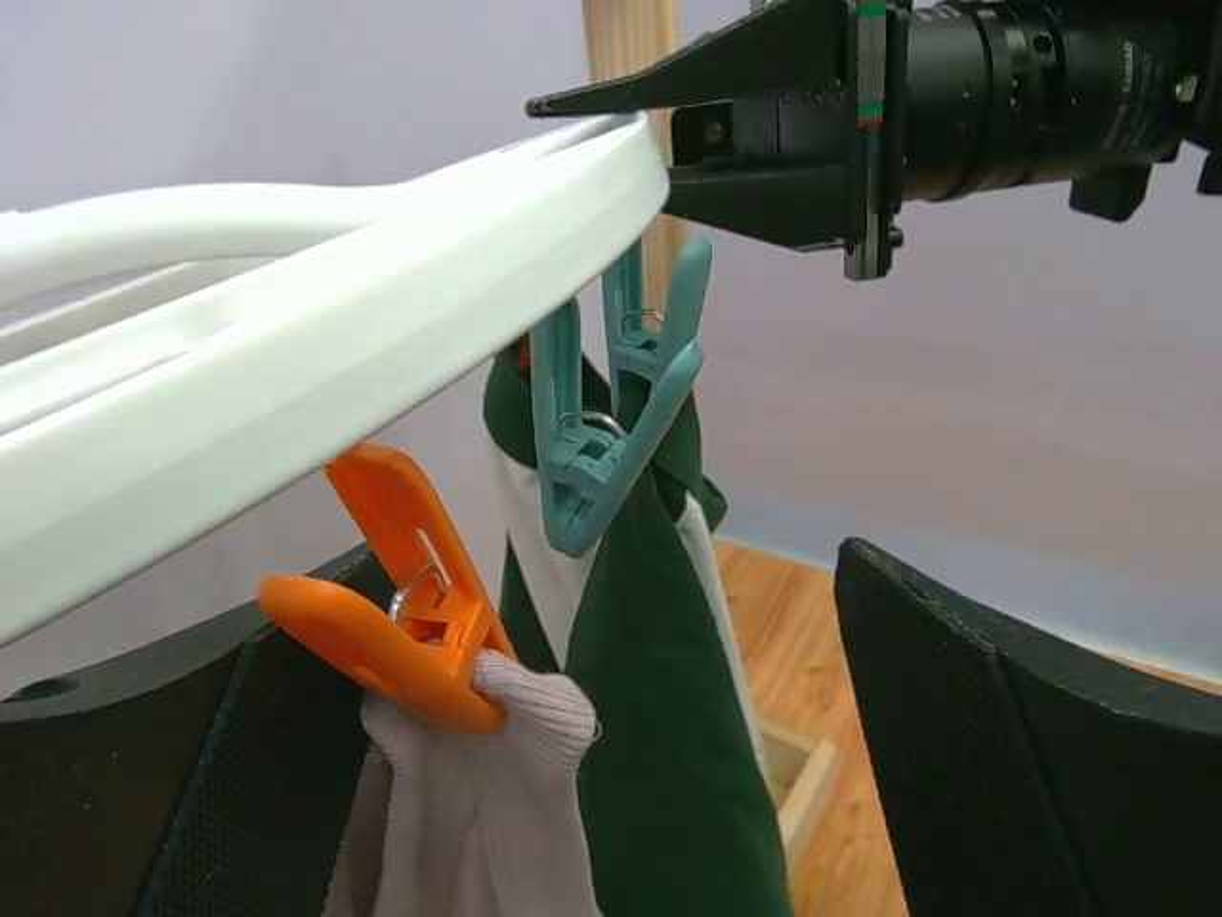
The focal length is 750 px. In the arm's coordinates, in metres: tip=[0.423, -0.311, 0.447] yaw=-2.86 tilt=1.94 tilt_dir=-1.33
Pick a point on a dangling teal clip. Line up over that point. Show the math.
Dangling teal clip: pixel (592, 459)
Going straight down, the gripper lands at: (618, 566)
Error right in the image ~ -0.003 m
Error up in the image ~ 0.013 m
Image right, in the arm's axes = (cos(yaw), sin(yaw)) = (cos(-2.86), sin(-2.86)) = (-0.961, -0.278)
Image up, in the arm's axes = (-sin(yaw), cos(yaw)) = (0.278, -0.961)
Move = error right * image right + error up * image up = -0.003 * (-0.961, -0.278) + 0.013 * (0.278, -0.961) = (0.006, -0.012) m
New position = tip + move = (0.423, -0.311) + (0.006, -0.012) = (0.429, -0.323) m
Distance to move = sqrt(0.006**2 + (-0.012)**2) = 0.013 m
Already lined up (within 0.02 m)? 0.013 < 0.02, so yes
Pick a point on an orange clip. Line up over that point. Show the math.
Orange clip: pixel (447, 606)
Going straight down, the gripper lands at: (618, 566)
Error right in the image ~ -0.022 m
Error up in the image ~ -0.037 m
Image right, in the arm's axes = (cos(yaw), sin(yaw)) = (cos(-2.86), sin(-2.86)) = (-0.961, -0.278)
Image up, in the arm's axes = (-sin(yaw), cos(yaw)) = (0.278, -0.961)
Move = error right * image right + error up * image up = -0.022 * (-0.961, -0.278) + (-0.037) * (0.278, -0.961) = (0.011, 0.042) m
New position = tip + move = (0.423, -0.311) + (0.011, 0.042) = (0.434, -0.269) m
Distance to move = sqrt(0.011**2 + 0.042**2) = 0.043 m
Already lined up (within 0.02 m)? 0.043 >= 0.02, so no
